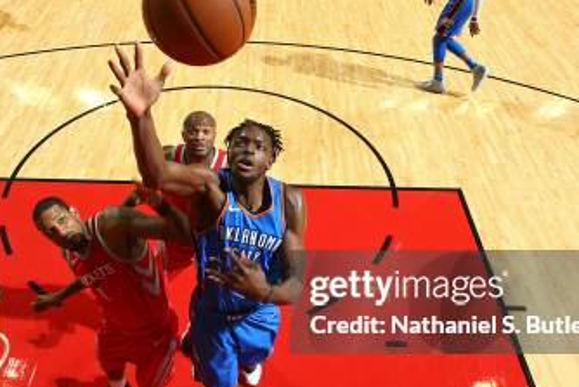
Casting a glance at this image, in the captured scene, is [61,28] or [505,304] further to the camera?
[61,28]

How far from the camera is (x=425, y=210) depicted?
15.8 feet

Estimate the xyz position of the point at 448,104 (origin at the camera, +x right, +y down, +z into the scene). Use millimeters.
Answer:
(1483, -848, 6151)

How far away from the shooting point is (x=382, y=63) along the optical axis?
22.2ft

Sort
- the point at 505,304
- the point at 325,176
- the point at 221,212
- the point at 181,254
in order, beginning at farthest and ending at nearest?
the point at 325,176 → the point at 505,304 → the point at 181,254 → the point at 221,212

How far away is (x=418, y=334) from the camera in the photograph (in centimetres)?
391

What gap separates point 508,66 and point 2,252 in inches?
214

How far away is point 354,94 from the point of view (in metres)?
6.17

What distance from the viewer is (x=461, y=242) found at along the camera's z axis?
4.58 m

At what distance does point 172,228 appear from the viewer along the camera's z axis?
2481mm

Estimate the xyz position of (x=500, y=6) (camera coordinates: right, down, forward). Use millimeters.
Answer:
(2630, -2388, 8271)

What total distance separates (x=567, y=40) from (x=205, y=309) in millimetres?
6302

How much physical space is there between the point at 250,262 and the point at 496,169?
11.7 feet

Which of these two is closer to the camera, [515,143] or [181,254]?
[181,254]

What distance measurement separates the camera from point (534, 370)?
3.83m

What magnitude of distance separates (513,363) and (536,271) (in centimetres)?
86

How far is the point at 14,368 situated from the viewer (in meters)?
3.36

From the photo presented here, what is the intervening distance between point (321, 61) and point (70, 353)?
430 centimetres

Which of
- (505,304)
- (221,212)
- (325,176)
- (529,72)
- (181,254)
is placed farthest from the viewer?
(529,72)

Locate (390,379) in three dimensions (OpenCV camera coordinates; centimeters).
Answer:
(56, 105, 363)

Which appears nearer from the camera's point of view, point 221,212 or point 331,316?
point 221,212

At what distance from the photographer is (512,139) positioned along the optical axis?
577 cm

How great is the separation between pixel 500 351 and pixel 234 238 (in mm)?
2084
